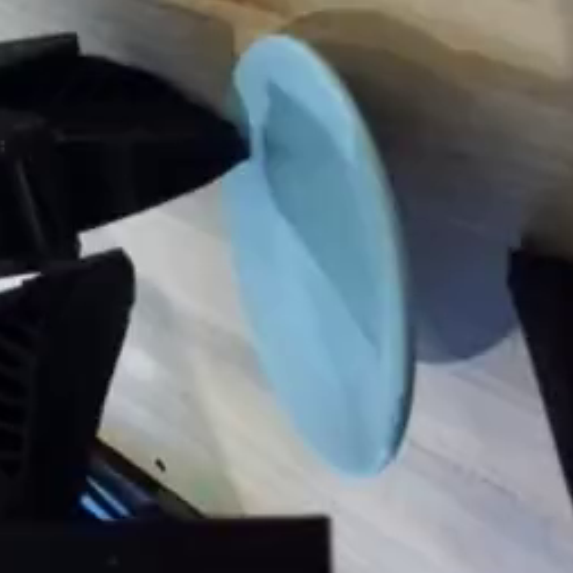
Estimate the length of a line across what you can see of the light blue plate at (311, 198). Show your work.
Actual size ≈ 10.8 cm
Opposite edges: (279, 37), (358, 474)
Size in the image = √((358 − 279)² + (474 − 37)²) = 444 px
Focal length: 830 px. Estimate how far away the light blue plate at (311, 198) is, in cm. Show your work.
Distance = focal length × actual size / size in the image = 830 × 10.8 / 444 = 20.2 cm
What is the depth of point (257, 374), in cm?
32.0
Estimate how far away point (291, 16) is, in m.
0.22
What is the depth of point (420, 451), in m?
0.28
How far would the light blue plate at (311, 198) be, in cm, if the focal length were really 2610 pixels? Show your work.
Distance = focal length × actual size / size in the image = 2610 × 10.8 / 444 = 63.5 cm
